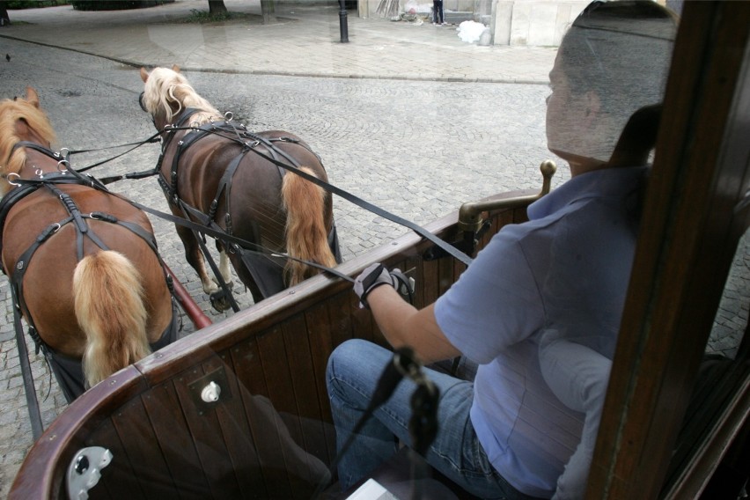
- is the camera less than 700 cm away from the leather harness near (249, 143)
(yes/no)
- yes
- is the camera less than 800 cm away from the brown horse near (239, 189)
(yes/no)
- yes
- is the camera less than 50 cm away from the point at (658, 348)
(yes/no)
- no
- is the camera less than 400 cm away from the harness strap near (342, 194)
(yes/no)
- yes
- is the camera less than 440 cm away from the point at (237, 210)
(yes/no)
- yes
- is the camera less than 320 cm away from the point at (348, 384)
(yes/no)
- yes
